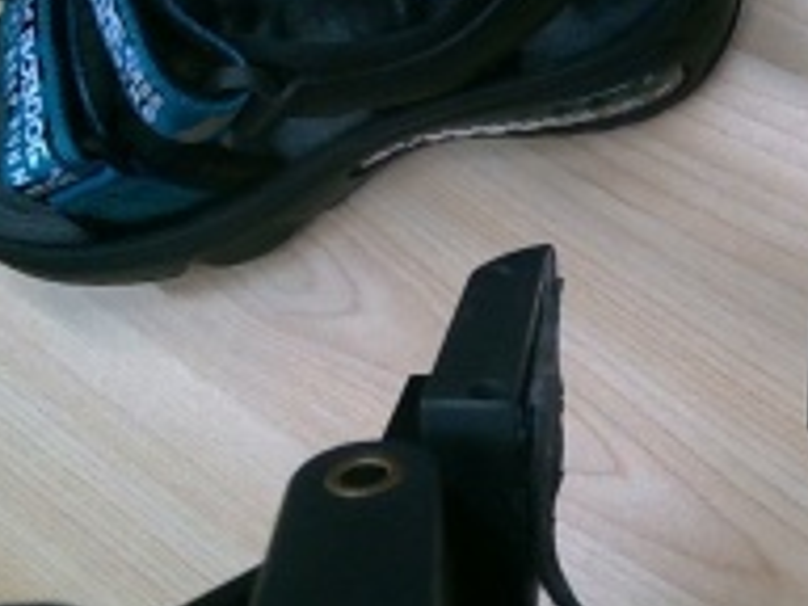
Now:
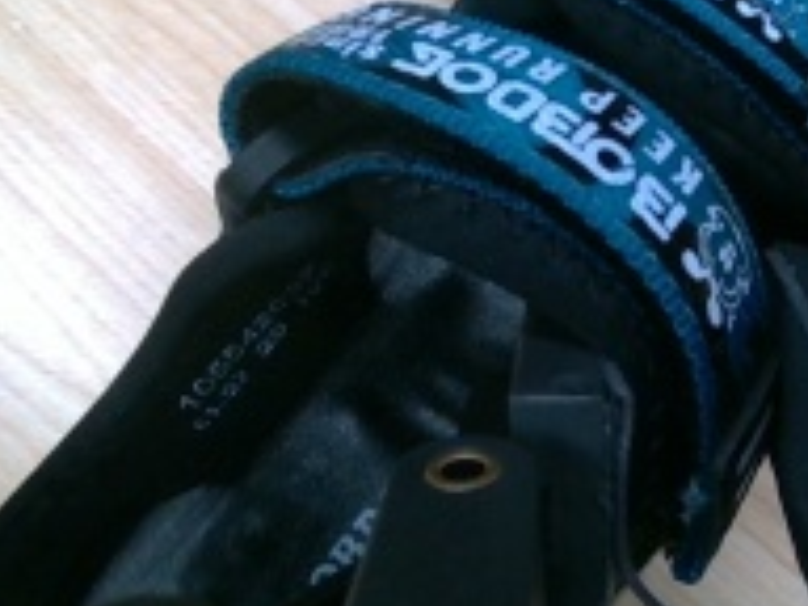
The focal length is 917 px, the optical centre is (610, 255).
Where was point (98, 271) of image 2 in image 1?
hidden
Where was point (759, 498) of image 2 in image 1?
[597, 155]
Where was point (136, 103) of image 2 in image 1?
out of view
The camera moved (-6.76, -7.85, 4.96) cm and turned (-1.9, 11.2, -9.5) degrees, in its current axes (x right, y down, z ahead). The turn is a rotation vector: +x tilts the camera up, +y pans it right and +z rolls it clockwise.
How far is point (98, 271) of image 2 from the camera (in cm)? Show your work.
Match in image 1: hidden, so can't triangulate
Estimated depth ≈ 16.3 cm
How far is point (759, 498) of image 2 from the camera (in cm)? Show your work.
Match in image 1: (597, 155)
Lens distortion: small
Without the rotation = (597, 155) rotated by (1.9, -11.2, 9.5) degrees = (435, 106)
Disparity in y = 106 − 498 = -392 px
Pixels from centre = 106 − 255 = -149 px
Depth = (focal length × move down − pixels from centre × move ahead) ÷ disparity = (917 × (-7.85) − (-149) × 4.96) ÷ (-392) = (-7198.45 − (-739.04)) ÷ (-392) = -6459.41 ÷ (-392) = 16.5 cm
